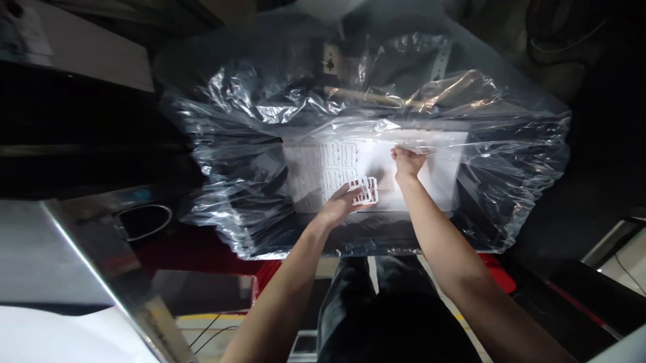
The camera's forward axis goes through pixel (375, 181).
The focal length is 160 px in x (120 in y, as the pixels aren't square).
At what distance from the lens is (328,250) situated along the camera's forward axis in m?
0.328

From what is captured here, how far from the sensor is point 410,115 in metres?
0.234

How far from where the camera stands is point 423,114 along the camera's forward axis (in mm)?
235

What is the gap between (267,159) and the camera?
30.4cm

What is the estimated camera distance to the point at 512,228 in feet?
1.109

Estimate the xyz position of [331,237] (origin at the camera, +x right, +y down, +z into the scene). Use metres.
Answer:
(-0.093, 0.160, 0.342)

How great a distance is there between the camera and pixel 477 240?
1.203ft

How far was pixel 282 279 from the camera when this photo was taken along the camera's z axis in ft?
0.785

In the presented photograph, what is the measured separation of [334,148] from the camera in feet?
1.406

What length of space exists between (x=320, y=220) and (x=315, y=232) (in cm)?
2.8

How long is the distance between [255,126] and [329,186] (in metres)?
0.261

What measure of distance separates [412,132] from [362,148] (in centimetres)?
14.0

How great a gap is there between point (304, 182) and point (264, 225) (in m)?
0.176

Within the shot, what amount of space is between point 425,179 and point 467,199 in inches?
5.12

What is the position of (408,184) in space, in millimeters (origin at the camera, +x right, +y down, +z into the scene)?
(66, 8, 313)

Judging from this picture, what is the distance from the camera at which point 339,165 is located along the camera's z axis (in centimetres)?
44.7

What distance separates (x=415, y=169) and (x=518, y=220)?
0.254 m

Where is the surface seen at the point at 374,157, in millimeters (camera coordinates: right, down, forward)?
(-2, -88, 447)

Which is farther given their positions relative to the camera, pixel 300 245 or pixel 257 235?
pixel 257 235
